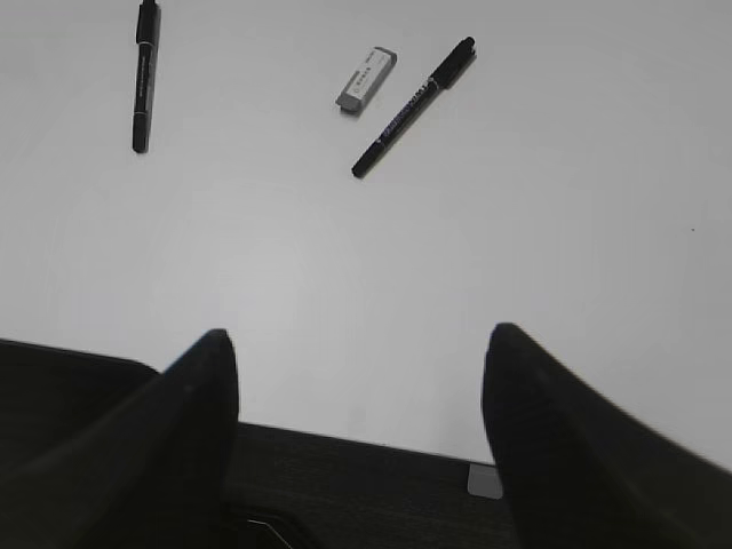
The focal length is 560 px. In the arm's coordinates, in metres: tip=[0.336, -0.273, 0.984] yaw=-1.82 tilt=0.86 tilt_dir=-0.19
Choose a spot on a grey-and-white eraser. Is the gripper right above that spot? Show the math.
Grey-and-white eraser: pixel (370, 74)
Where the gripper would land: (381, 454)
Gap right in the picture: about -0.002 m
Gap up in the picture: about 0.249 m
Picture right, in the arm's axes = (cos(yaw), sin(yaw)) = (cos(-1.82), sin(-1.82)) = (-0.247, -0.969)
Picture up, in the arm's axes = (-sin(yaw), cos(yaw)) = (0.969, -0.247)
Move = gap right * picture right + gap up * picture up = -0.002 * (-0.247, -0.969) + 0.249 * (0.969, -0.247) = (0.242, -0.060) m
Target = tip + move = (0.336, -0.273) + (0.242, -0.060) = (0.578, -0.333) m
Distance to move = sqrt(0.242^2 + (-0.060)^2) = 0.249 m
Lined up (within 0.02 m)? 0.249 >= 0.02, so no
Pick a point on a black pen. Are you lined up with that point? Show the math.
Black pen: pixel (443, 77)
Where the gripper would land: (381, 454)
Gap right in the picture: about 0.049 m
Gap up in the picture: about 0.247 m
Picture right, in the arm's axes = (cos(yaw), sin(yaw)) = (cos(-1.82), sin(-1.82)) = (-0.247, -0.969)
Picture up, in the arm's axes = (-sin(yaw), cos(yaw)) = (0.969, -0.247)
Move = gap right * picture right + gap up * picture up = 0.049 * (-0.247, -0.969) + 0.247 * (0.969, -0.247) = (0.227, -0.108) m
Target = tip + move = (0.336, -0.273) + (0.227, -0.108) = (0.563, -0.381) m
Distance to move = sqrt(0.227^2 + (-0.108)^2) = 0.251 m
Lined up (within 0.02 m)? 0.251 >= 0.02, so no
